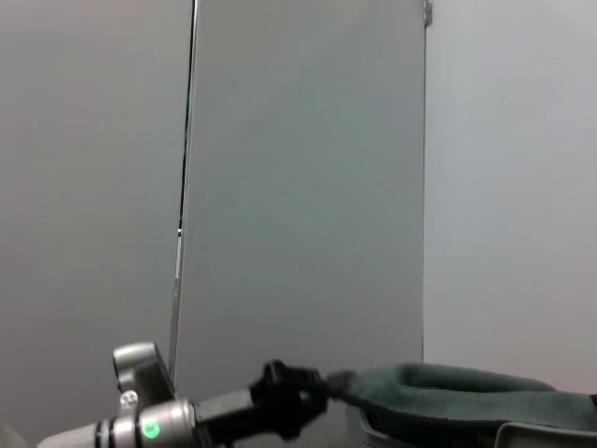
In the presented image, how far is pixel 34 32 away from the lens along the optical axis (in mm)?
694

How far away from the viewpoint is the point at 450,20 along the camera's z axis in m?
0.87

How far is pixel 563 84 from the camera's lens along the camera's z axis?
694mm

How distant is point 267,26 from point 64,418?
0.57 meters

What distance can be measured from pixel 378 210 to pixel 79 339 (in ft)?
1.45

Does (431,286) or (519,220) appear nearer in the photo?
(519,220)

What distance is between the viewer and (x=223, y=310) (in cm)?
74.5

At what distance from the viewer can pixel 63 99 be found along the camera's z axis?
2.294 feet

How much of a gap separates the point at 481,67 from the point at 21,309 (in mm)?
678

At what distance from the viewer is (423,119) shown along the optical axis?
89.1cm

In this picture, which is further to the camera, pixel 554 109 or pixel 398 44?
pixel 398 44

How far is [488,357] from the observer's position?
2.446 ft

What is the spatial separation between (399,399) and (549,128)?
39.1cm

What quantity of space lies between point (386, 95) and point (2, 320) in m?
0.60

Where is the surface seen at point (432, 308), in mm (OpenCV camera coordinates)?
(189, 123, 841)

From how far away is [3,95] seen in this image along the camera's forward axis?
0.68m

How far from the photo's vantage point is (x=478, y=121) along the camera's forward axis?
80.3 centimetres

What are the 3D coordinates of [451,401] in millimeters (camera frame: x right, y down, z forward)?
(135, 161, 521)

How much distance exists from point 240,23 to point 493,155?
0.40 meters

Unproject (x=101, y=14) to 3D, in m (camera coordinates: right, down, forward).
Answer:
(-0.259, -0.269, 0.725)

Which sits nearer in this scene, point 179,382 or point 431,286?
point 179,382
